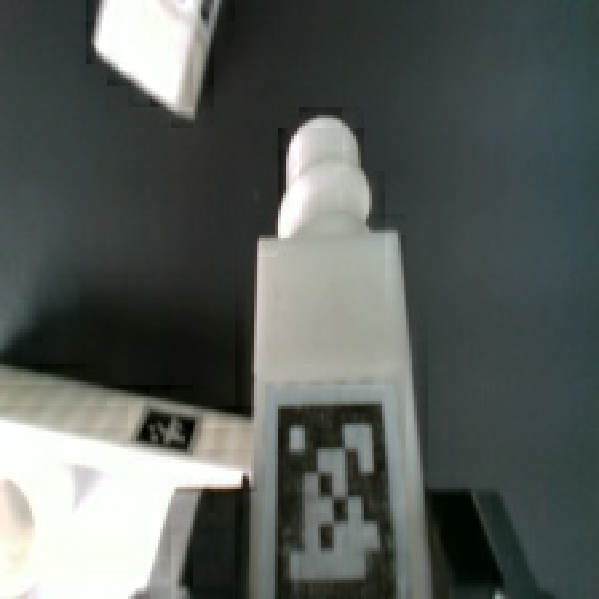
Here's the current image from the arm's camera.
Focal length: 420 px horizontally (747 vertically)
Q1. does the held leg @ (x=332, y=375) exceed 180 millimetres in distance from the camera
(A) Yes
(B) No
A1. (B)

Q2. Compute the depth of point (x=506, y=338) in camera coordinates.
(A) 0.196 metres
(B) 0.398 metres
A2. (A)

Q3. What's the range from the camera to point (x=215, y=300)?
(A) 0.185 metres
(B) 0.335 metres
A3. (A)

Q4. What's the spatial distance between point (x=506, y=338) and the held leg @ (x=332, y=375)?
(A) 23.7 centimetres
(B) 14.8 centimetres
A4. (B)

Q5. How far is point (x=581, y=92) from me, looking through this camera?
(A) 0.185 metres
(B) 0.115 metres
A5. (A)

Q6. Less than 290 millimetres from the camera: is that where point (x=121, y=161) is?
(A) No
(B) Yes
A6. (B)

